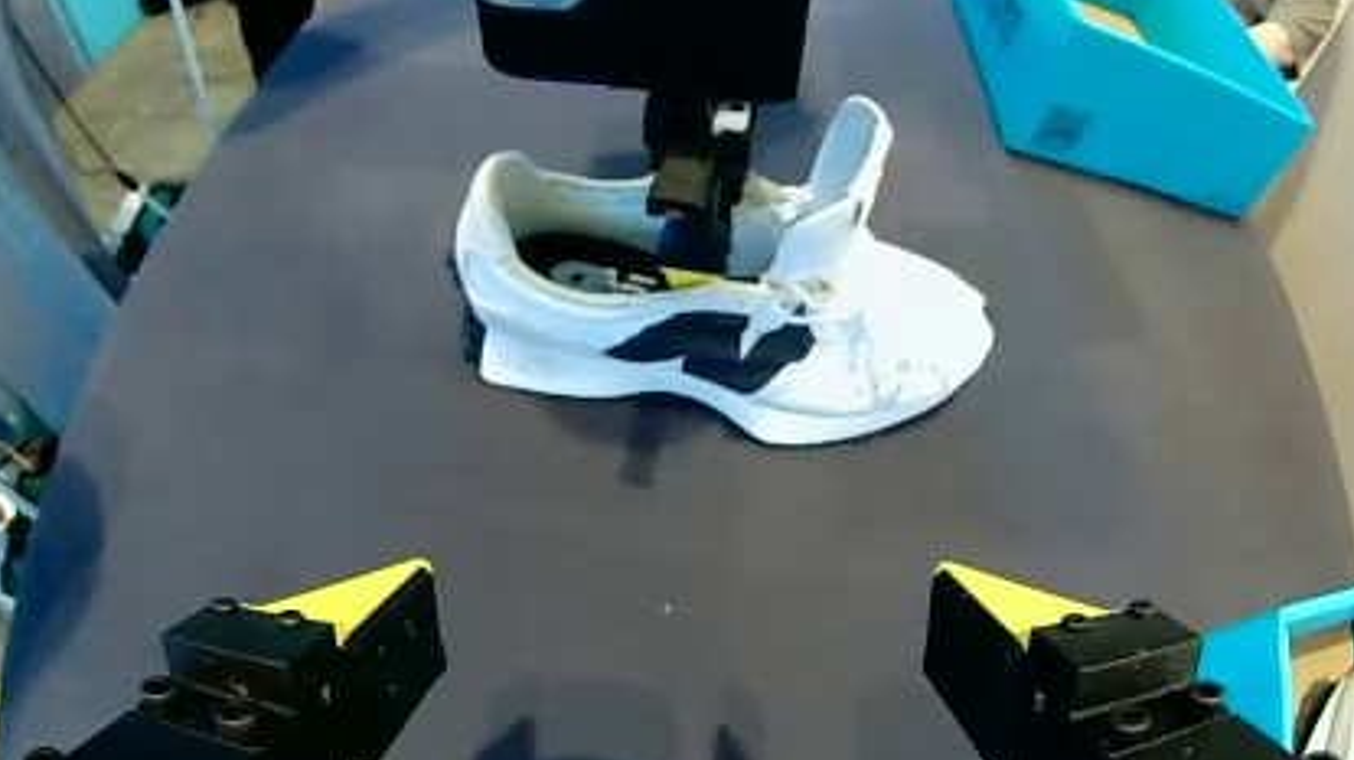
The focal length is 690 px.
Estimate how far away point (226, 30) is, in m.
1.734
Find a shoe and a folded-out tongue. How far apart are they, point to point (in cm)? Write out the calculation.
Shoe: at (830, 337), depth ≈ 33.2 cm
Folded-out tongue: at (823, 233), depth ≈ 28.3 cm
Difference across the image ≈ 4.6 cm
Depth difference = 33.2 - 28.3 = 4.9 cm
Straight-line distance = √(difference across the image² + depth difference²) = √(4.6² + 4.9²) = 6.7 cm
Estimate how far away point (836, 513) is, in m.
0.347
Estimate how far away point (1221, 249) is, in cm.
50.1
